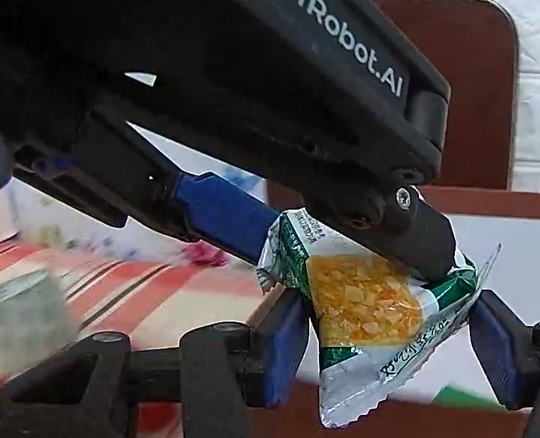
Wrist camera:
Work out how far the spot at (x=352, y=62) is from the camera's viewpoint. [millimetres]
74 mm
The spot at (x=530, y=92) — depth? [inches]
15.8 in
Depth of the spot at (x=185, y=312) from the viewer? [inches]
16.8 in
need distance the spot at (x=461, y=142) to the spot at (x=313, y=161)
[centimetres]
34.7 cm
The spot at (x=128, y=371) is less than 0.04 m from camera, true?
No
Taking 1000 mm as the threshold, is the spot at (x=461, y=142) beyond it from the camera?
No
